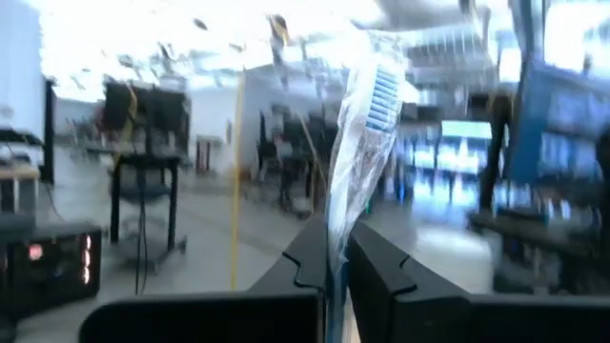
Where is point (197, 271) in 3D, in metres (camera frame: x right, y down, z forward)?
(-0.918, 0.809, 2.575)

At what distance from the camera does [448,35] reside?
14.111 feet

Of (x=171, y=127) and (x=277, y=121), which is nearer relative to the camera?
(x=171, y=127)

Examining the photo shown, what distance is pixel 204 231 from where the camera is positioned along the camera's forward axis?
3564 millimetres

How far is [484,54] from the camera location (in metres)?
4.40

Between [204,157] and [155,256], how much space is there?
3.25m

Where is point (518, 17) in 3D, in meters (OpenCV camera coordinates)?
(2.676, -1.994, 3.883)

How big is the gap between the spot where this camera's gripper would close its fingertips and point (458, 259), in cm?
37.6

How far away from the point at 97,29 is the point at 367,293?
569.3 cm

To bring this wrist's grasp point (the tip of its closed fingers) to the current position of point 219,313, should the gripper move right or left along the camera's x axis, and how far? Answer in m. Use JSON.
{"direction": "left", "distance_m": 0.020}

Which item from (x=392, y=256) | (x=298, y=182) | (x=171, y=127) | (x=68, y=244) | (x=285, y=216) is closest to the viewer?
(x=392, y=256)

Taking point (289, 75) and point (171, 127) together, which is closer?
point (171, 127)

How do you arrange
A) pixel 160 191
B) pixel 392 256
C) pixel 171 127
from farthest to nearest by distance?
pixel 160 191, pixel 171 127, pixel 392 256

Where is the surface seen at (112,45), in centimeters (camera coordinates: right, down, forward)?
(-284.9, -189.3, 447.7)

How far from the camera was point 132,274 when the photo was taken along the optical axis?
237.7cm

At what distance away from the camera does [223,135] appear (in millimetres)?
5468

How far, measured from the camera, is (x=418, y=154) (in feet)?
16.24

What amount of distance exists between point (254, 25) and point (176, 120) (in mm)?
2968

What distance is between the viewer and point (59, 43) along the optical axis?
416.1 cm

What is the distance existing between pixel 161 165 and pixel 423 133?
3919 millimetres

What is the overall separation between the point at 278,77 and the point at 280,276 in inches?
214.94

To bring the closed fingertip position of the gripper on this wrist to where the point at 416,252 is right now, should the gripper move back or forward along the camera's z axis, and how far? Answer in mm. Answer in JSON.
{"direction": "forward", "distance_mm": 346}

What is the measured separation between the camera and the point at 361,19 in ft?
14.38

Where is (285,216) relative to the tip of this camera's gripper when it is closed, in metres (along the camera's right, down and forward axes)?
(-0.338, 0.611, 4.500)

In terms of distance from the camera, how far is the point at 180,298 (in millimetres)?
36

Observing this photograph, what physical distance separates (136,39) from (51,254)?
151.49 inches

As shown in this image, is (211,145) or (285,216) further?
(211,145)
